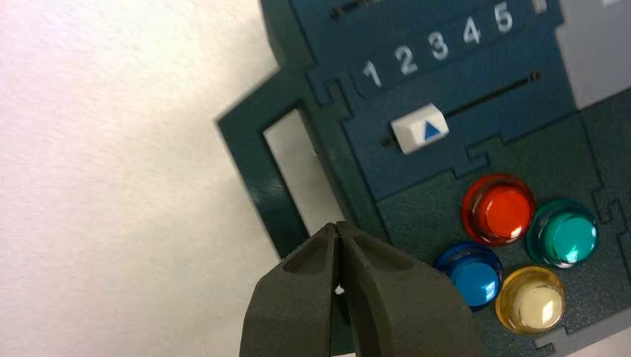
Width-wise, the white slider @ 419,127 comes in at 0.020 metres.
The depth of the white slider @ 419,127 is 0.129 metres.
